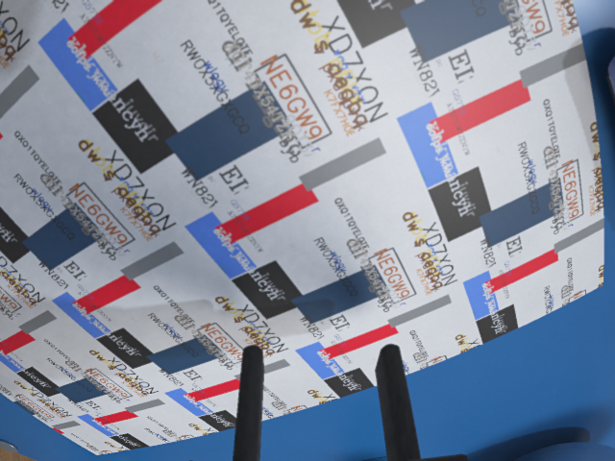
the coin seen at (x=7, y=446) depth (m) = 0.221
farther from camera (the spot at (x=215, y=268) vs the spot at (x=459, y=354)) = spot at (x=459, y=354)
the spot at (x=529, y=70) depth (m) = 0.098
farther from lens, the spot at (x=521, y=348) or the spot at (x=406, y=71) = spot at (x=521, y=348)
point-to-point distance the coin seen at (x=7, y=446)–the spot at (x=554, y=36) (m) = 0.372
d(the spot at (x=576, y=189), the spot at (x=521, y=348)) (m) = 0.083
